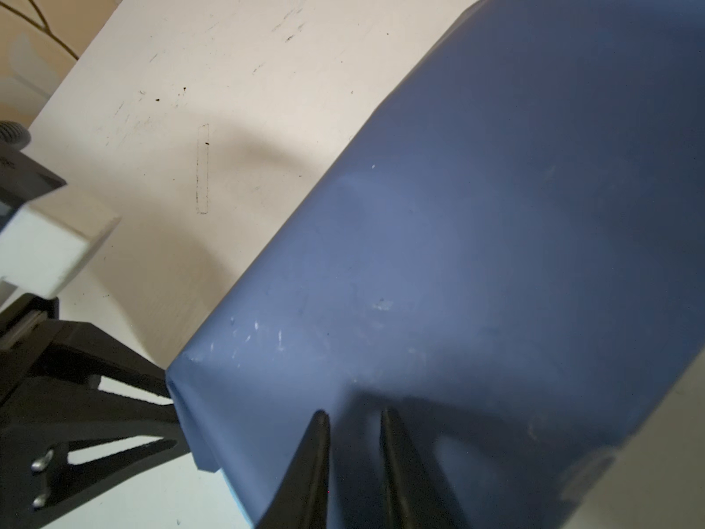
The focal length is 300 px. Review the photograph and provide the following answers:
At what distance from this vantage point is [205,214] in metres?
0.245

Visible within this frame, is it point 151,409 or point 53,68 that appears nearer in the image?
point 151,409

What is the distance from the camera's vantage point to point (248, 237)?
0.224 metres

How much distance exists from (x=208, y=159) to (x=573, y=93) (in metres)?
0.262

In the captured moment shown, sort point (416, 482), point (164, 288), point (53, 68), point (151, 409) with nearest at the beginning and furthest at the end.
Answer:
point (416, 482) < point (151, 409) < point (164, 288) < point (53, 68)

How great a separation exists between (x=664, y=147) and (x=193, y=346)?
176 millimetres

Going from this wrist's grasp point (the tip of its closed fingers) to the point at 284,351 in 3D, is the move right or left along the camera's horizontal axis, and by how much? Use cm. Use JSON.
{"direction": "left", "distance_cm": 2.4}

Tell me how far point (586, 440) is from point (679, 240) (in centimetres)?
5.7

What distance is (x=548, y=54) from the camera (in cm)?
10.8

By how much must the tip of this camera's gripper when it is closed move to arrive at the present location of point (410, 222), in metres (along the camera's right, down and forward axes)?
(0.022, -0.063, 0.012)

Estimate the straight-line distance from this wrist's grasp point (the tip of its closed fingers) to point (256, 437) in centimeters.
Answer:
3.4

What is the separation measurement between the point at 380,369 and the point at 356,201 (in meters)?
0.060

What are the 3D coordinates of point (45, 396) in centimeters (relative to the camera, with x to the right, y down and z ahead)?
(-12.5, 5.0, 12.2)

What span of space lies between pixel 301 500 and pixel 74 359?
0.490 ft

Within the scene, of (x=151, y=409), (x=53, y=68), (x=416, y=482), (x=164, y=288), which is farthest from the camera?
(x=53, y=68)

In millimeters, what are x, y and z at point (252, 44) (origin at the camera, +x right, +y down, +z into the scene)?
(-98, -203, 286)

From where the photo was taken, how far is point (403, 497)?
6.6 cm

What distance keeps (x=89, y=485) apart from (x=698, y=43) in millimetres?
290

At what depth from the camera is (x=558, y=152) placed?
9.7 cm

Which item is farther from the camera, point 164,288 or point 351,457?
point 164,288

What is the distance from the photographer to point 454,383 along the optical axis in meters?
0.087

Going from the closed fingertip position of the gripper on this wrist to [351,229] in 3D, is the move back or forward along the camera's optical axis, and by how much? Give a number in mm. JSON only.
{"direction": "forward", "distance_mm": 19}

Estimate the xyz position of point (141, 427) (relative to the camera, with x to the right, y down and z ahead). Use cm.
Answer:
(-10.2, 7.4, 14.5)

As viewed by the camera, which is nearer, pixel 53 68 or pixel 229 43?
pixel 229 43

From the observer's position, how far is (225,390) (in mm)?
112

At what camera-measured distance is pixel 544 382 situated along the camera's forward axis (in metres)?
0.081

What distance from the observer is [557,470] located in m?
0.076
